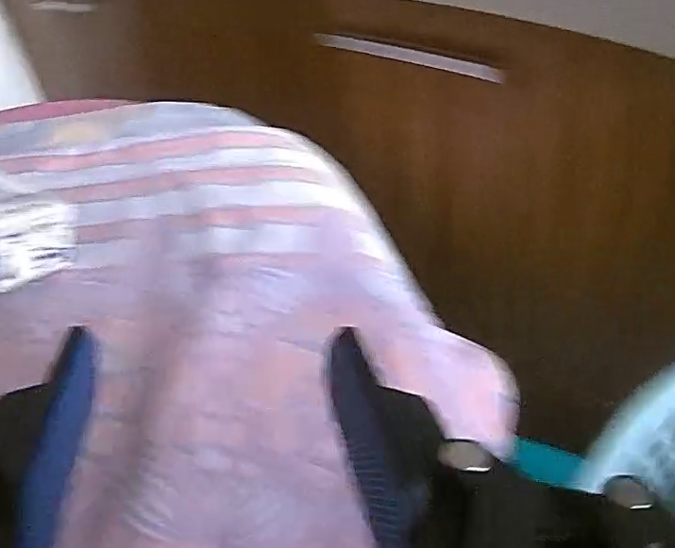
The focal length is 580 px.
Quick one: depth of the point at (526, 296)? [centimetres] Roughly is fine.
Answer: It's about 49 centimetres away.
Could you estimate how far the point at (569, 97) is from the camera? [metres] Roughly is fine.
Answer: Its depth is about 0.34 metres.
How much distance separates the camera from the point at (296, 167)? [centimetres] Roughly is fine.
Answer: Maybe 34 centimetres.
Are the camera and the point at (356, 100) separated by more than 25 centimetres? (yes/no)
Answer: Yes.
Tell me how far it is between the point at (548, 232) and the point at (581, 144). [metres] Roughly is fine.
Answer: Around 0.09 metres.
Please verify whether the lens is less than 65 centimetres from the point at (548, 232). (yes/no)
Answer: Yes.
